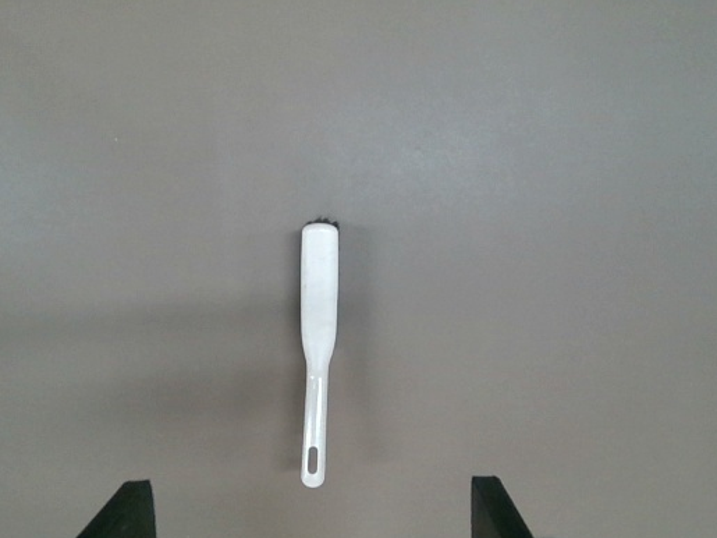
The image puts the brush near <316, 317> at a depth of 0.59 metres.
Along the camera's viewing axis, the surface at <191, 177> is 0.61 metres out.
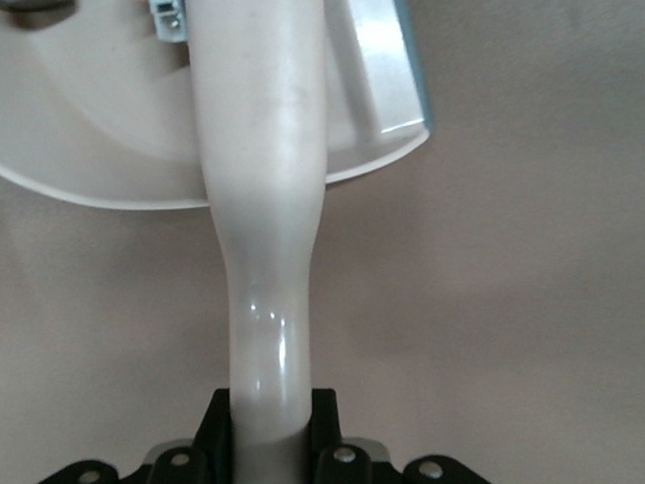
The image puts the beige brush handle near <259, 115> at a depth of 0.14 metres.
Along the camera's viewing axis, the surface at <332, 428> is 0.13 metres out.
